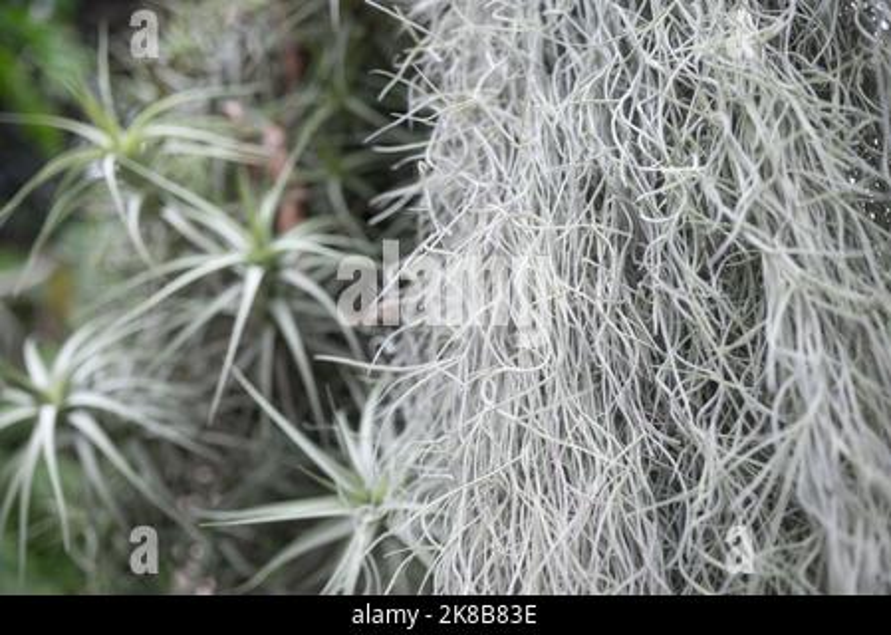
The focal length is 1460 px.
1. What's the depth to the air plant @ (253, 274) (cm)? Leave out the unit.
99.6
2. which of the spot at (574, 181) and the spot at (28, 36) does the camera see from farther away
spot at (28, 36)
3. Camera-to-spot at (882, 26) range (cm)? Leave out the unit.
84.5
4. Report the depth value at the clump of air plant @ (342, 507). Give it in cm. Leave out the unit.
92.6
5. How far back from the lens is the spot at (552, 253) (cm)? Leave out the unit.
84.2
